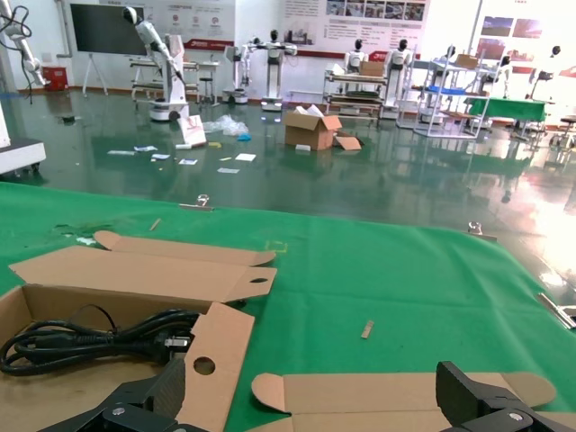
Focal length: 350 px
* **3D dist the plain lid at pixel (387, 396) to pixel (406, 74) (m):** 6.08
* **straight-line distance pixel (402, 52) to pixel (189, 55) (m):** 3.48
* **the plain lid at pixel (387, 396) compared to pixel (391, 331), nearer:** plain lid at pixel (387, 396)
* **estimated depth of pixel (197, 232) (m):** 0.65
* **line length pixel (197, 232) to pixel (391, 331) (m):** 0.38
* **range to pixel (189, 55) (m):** 5.91
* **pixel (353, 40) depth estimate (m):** 5.69
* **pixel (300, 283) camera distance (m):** 0.53
